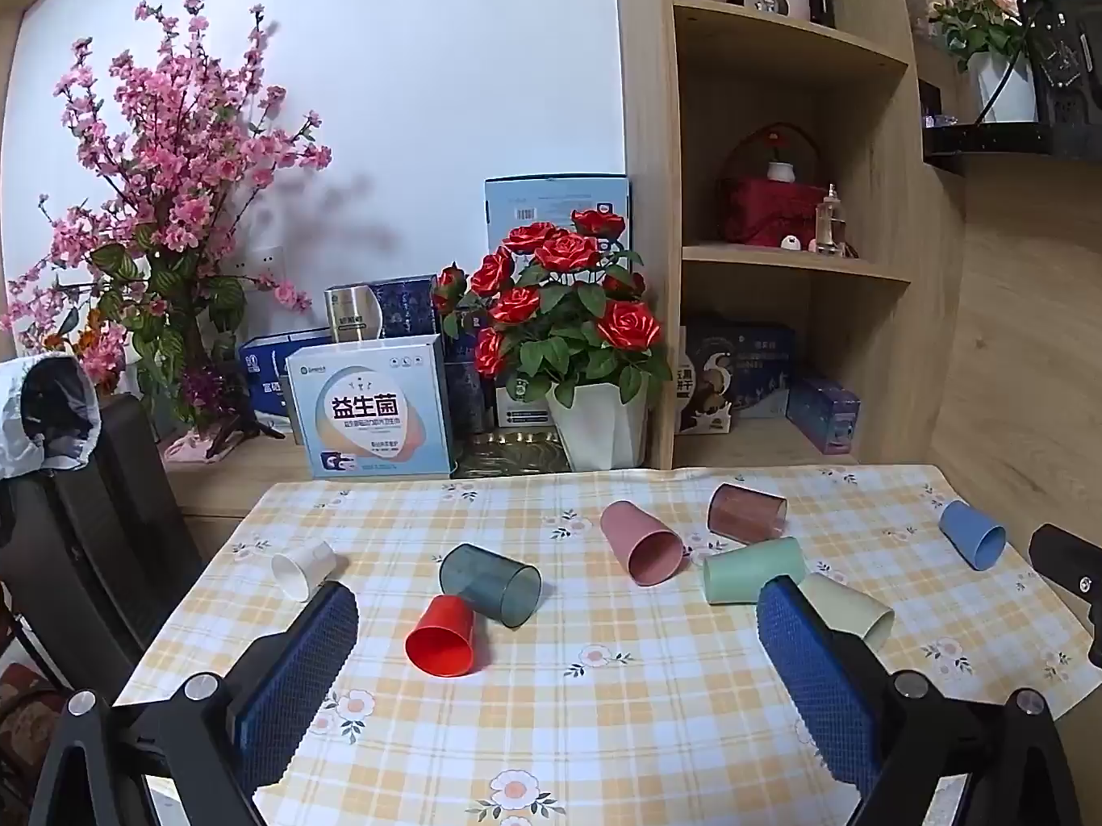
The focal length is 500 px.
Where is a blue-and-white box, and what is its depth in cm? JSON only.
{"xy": [371, 403], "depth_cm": 80.9}
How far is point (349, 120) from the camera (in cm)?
84.4
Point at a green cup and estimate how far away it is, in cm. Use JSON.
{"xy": [739, 574], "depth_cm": 48.9}
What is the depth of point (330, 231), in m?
0.952
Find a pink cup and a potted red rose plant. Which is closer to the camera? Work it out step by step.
Pink cup: at (631, 531), depth ~ 55.0 cm
Potted red rose plant: at (568, 334), depth ~ 62.5 cm
Comparison: 55.0 < 62.5
Answer: pink cup
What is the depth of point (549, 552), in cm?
62.0
